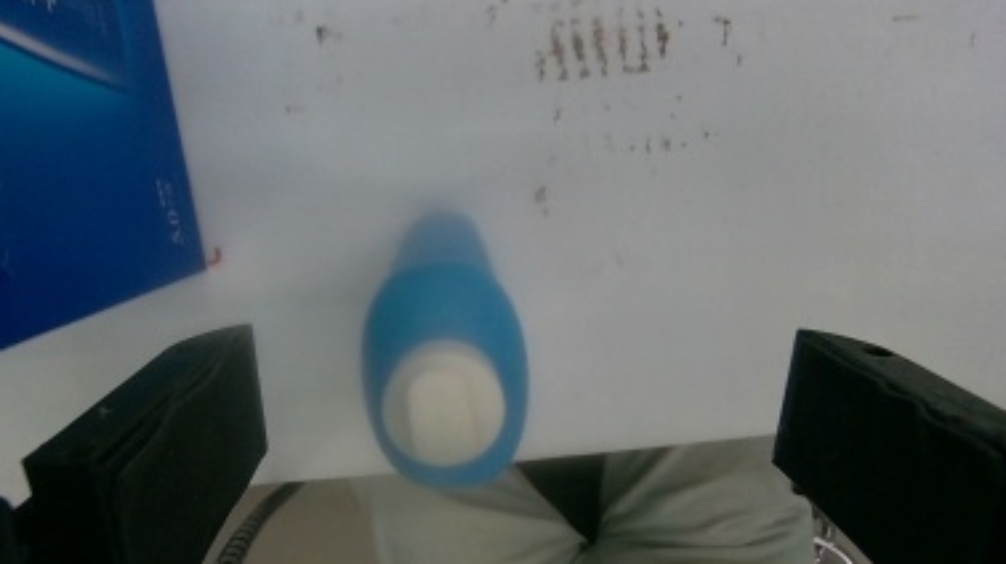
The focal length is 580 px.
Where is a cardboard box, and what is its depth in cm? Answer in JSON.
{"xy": [46, 222], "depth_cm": 20.3}
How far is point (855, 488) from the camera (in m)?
0.078
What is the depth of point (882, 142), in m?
0.323
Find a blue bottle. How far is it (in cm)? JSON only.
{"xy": [443, 339], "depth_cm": 16.0}
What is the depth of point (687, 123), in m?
0.318
